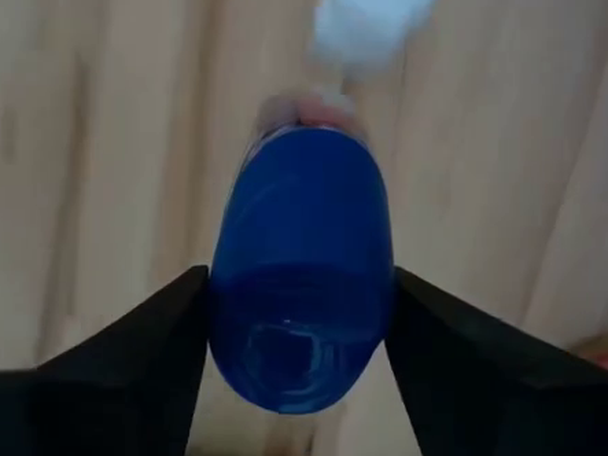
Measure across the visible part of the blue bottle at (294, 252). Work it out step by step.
Real size ≈ 3.6 cm
Edges: (218, 244), (392, 263)
Apparent size = √((392 - 218)² + (263 - 244)²) = 175 px
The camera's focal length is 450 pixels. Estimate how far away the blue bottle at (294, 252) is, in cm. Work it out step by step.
Depth = focal length · real size / apparent size = 450 · 3.6 / 175 = 9.3 cm
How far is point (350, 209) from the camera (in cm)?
9.2
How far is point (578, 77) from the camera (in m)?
0.24
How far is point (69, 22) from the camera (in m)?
0.24
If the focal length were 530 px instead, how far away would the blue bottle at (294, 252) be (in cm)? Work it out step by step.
Depth = focal length · real size / apparent size = 530 · 3.6 / 175 = 10.9 cm
